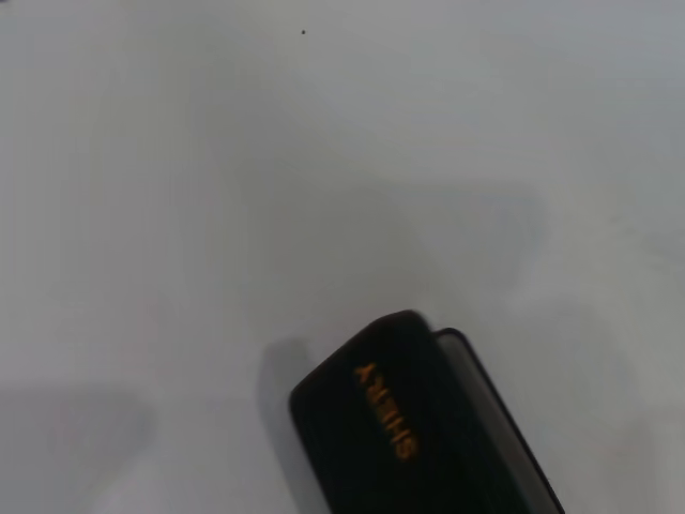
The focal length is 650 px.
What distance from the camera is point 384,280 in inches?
11.32

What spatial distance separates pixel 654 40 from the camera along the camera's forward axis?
1.278 feet

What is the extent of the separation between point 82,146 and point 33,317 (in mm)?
81

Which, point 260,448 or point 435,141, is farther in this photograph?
point 435,141

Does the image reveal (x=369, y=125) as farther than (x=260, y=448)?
Yes

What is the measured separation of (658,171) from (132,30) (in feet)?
0.909

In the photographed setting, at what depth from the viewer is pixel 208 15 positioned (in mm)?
335

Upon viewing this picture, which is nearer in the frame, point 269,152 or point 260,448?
point 260,448

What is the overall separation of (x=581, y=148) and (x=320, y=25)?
0.151 metres

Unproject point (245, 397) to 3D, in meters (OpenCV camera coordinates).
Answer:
(-0.035, 0.054, 0.254)

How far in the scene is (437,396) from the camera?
20.9cm

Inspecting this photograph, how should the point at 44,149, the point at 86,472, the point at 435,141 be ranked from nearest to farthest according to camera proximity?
1. the point at 86,472
2. the point at 44,149
3. the point at 435,141

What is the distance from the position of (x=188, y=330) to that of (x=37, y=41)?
0.529 ft

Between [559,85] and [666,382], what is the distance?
0.166 m

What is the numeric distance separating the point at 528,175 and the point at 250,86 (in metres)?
0.144

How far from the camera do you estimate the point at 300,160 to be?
307 mm

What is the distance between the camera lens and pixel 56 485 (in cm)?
23.0

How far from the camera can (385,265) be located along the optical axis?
11.46 inches

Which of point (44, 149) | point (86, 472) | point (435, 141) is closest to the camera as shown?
point (86, 472)

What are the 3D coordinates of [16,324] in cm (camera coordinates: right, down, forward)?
(-12.1, 2.5, 25.0)

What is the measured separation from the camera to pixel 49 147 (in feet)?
0.938

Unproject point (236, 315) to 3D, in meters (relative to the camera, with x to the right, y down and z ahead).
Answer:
(-0.041, 0.023, 0.268)

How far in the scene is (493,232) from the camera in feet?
1.014
